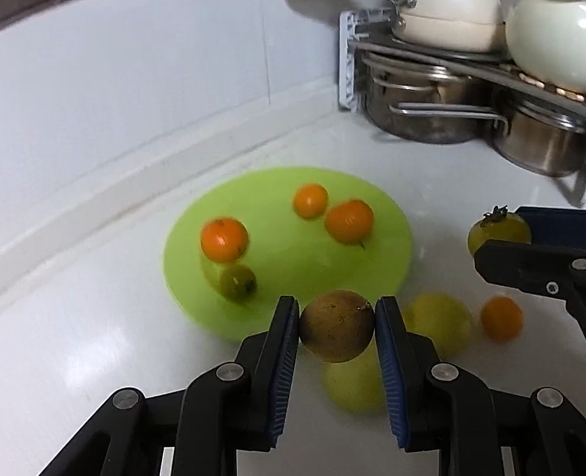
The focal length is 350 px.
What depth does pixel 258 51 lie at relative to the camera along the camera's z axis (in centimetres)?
41.6

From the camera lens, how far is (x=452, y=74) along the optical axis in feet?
1.211

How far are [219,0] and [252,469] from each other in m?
0.452

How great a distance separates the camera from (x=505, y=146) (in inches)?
15.96

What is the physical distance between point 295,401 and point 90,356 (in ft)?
0.572

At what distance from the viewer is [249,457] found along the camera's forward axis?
189 mm

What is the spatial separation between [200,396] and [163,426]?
13 mm

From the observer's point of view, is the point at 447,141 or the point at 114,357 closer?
the point at 114,357

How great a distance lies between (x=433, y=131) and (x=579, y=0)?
0.878 feet

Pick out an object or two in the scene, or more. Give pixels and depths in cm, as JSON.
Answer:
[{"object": "cream pot", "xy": [564, 43], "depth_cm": 24.0}, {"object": "round brown fruit", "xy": [336, 328], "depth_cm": 11.1}, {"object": "small green fruit", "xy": [236, 282], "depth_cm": 26.5}, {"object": "green plate", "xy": [284, 252], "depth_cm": 31.5}]

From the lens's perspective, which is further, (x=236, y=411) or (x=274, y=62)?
(x=274, y=62)

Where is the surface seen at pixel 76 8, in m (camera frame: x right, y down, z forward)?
(-0.224, -0.217, 0.243)

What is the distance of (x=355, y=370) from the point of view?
0.619 ft

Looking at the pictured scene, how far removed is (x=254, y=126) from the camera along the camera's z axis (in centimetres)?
45.8

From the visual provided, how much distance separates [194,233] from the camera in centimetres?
32.6

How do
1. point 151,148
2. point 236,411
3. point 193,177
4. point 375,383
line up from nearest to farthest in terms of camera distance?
1. point 236,411
2. point 375,383
3. point 151,148
4. point 193,177

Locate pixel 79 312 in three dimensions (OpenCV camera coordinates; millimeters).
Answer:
(-203, 72, 283)

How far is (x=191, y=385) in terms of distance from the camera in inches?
3.00
